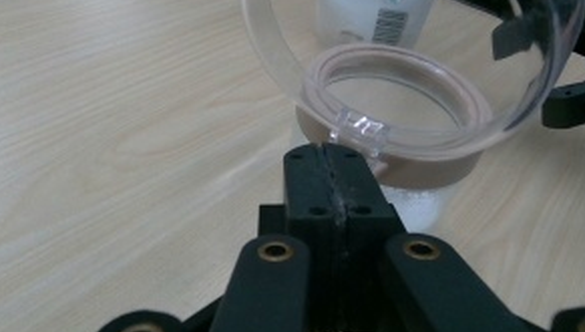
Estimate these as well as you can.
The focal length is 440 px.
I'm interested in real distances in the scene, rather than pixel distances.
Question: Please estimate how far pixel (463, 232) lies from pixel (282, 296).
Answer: Best guess: 219 millimetres.

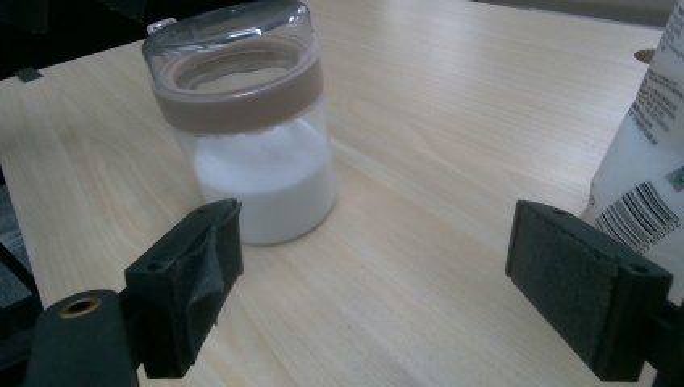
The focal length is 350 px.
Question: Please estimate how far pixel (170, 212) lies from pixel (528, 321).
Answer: Best guess: 214 millimetres.

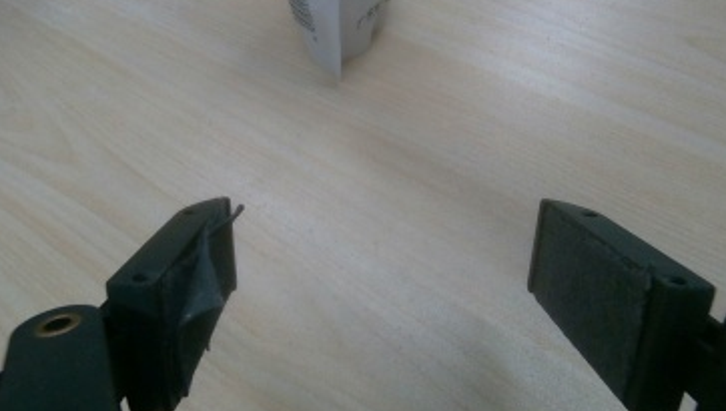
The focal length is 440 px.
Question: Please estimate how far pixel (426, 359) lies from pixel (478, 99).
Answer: Best guess: 105 millimetres.

